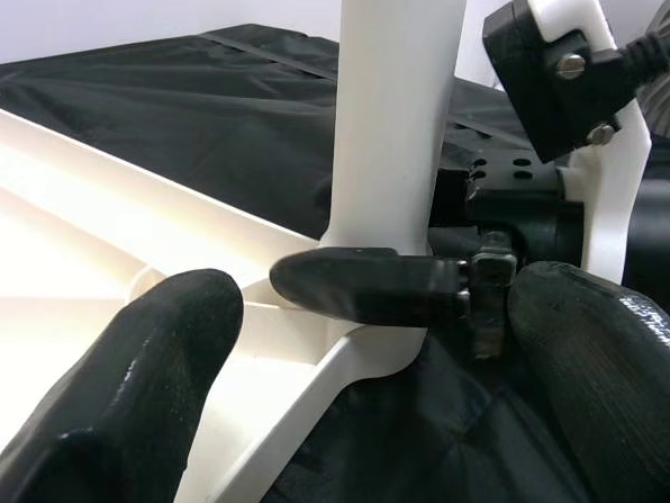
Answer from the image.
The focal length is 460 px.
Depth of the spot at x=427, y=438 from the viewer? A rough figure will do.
0.15 m.
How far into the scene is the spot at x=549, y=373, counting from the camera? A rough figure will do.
0.08 m.
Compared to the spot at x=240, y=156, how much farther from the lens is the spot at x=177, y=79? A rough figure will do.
0.13 m.
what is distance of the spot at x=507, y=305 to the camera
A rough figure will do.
0.11 m.
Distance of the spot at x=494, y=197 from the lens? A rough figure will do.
0.14 m.
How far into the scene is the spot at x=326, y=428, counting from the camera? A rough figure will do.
0.15 m.
